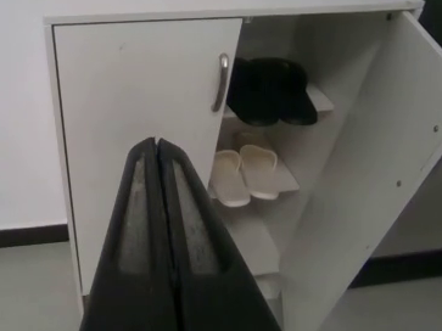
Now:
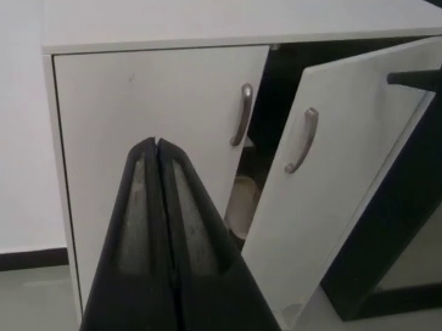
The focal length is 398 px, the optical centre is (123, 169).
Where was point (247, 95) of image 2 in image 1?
[224, 65]
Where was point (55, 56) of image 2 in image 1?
[55, 26]
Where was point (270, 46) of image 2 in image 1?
[244, 19]
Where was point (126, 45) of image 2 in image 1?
[116, 17]
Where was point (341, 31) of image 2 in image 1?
[305, 6]
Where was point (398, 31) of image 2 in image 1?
[356, 6]
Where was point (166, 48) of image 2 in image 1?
[151, 20]
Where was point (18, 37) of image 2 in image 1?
[22, 19]
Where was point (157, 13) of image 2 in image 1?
out of view
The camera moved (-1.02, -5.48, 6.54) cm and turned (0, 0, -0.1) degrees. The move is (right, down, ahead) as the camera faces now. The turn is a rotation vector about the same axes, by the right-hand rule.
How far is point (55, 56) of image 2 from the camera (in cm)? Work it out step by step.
Match in image 1: (55, 26)
Lens distortion: small
With the camera's turn undone = (55, 26) rotated by (0, 0, 0.1) degrees = (55, 26)
Disparity in y = 26 - 56 = -30 px
Pixels from centre = 26 - 169 = -143 px
Depth = (focal length * move down - pixels from centre * move ahead) / disparity = (398 * (-5.48) - (-143) * 6.54) / (-30) = (-2181.04 - (-935.22)) / (-30) = -1245.82 / (-30) = 41.5 cm
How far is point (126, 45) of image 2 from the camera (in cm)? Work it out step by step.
Match in image 1: (116, 17)
Lens distortion: small
With the camera's turn undone = (116, 17) rotated by (0, 0, 0.1) degrees = (116, 17)
Disparity in y = 17 - 45 = -28 px
Pixels from centre = 17 - 169 = -152 px
Depth = (focal length * move down - pixels from centre * move ahead) / disparity = (398 * (-5.48) - (-152) * 6.54) / (-28) = (-2181.04 - (-994.08)) / (-28) = -1186.96 / (-28) = 42.4 cm
